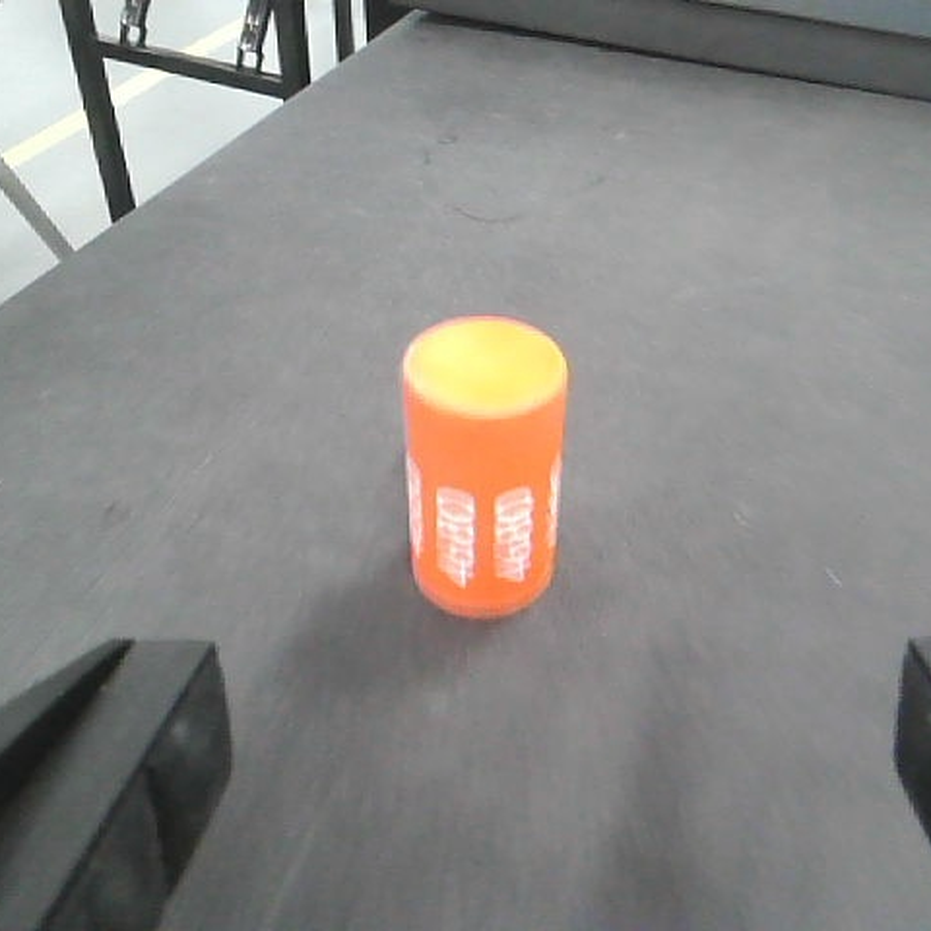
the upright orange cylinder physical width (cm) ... 4
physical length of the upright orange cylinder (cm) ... 9
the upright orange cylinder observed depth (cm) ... 25
